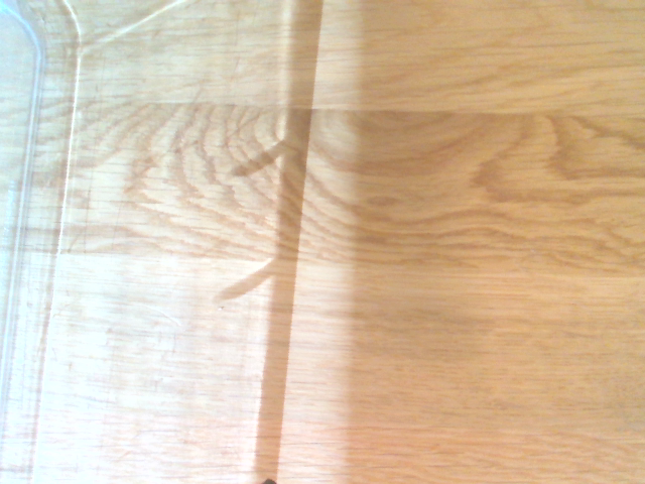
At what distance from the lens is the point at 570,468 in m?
0.20

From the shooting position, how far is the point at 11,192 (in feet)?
0.68

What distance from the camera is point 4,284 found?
208 millimetres

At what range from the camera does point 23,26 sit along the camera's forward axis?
0.21 m

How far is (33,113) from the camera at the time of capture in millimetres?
209

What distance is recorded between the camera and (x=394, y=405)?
205 mm

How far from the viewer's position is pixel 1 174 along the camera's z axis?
0.21 metres
